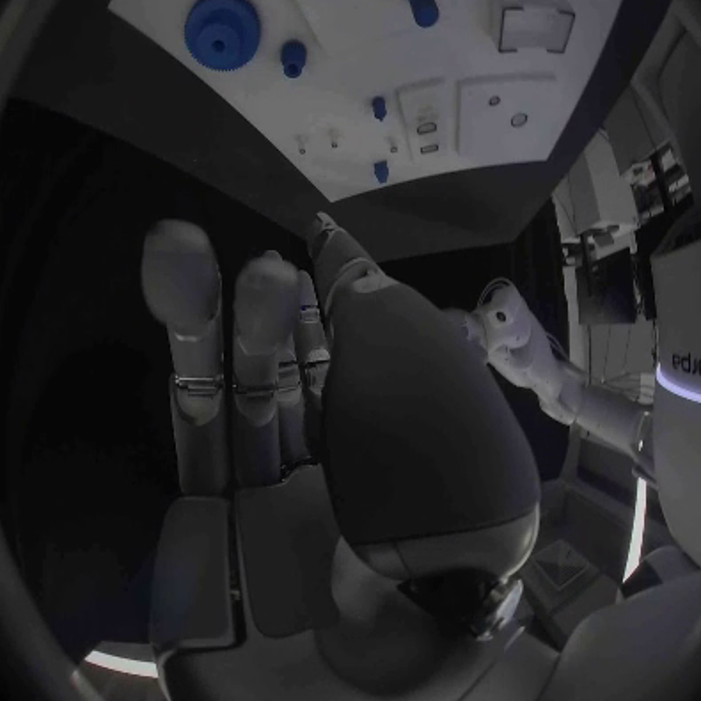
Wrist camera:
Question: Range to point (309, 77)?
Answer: From the look of it, point (309, 77) is 6.4 in from the camera.

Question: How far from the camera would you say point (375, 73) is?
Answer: The camera's distance to point (375, 73) comes out to 6.5 in.

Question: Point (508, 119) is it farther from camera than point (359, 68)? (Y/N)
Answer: Y

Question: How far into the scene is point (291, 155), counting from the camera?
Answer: From the lens, point (291, 155) is about 10.7 in away.

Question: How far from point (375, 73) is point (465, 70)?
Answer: Point (375, 73) lies at a distance from point (465, 70) of about 3.6 in.

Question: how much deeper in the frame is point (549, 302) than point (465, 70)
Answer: From the viewpoint, point (549, 302) is farther than point (465, 70) by approximately 39.2 in.

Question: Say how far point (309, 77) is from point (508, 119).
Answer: Point (309, 77) and point (508, 119) sit about 9.3 in from each other.

